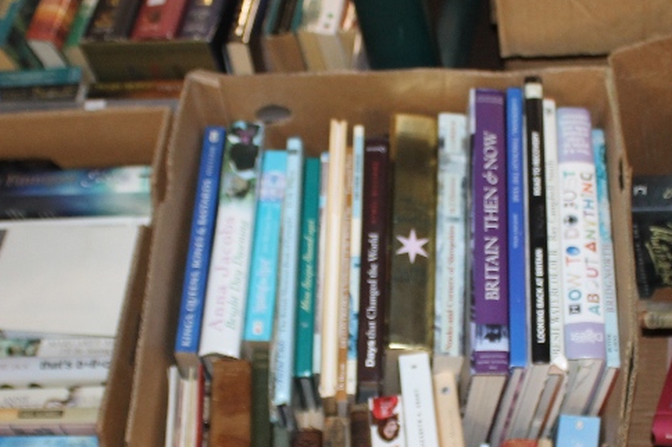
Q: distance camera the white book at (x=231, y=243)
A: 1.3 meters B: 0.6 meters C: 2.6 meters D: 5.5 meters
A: A
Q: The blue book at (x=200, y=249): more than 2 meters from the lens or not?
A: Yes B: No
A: B
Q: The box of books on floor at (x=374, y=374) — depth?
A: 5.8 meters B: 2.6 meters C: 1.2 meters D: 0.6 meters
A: C
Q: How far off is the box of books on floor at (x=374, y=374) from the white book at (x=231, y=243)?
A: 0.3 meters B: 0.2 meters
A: B
